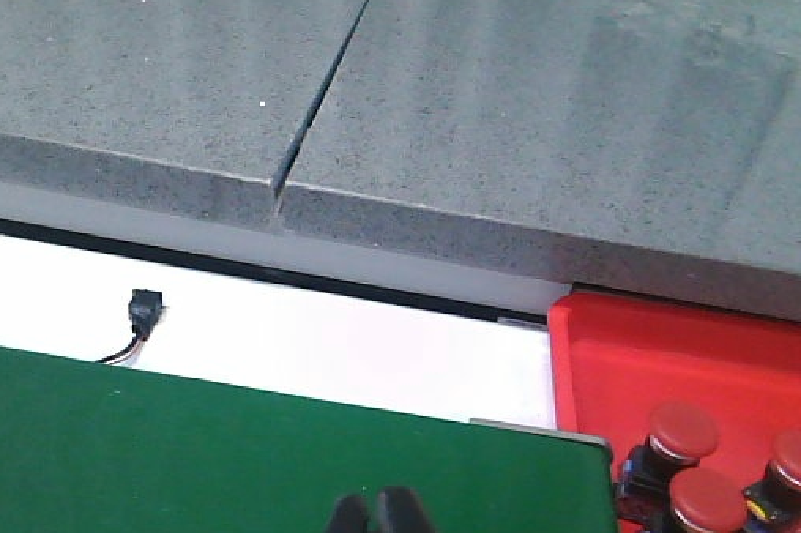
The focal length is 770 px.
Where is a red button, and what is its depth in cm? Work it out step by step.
Position in the image: (681, 429)
Edge pixels: (659, 405), (707, 453)
Apparent span = sqrt((707 - 659)**2 + (453 - 405)**2) = 68 px
Actual span ~ 3.4 cm
Depth = focal length * actual span / apparent span = 770 * 3.4 / 68 = 38.5 cm
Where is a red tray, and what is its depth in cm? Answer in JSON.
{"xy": [767, 376], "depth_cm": 55.1}
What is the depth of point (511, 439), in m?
0.403
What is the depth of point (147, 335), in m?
0.527
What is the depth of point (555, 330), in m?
0.537
